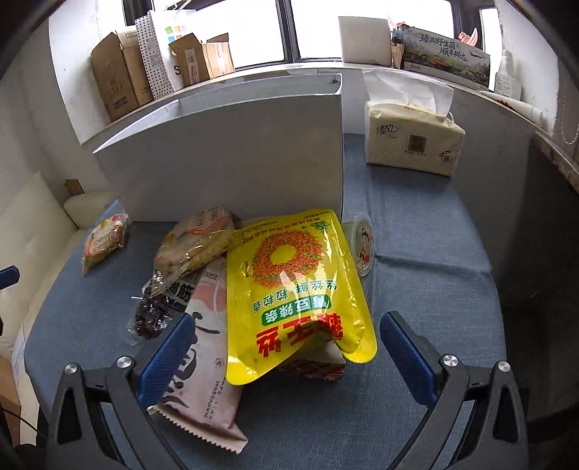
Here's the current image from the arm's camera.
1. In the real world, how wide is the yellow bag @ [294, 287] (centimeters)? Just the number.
8.2
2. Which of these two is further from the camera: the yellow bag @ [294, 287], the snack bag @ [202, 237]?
snack bag
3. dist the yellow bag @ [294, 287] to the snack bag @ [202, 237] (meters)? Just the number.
0.085
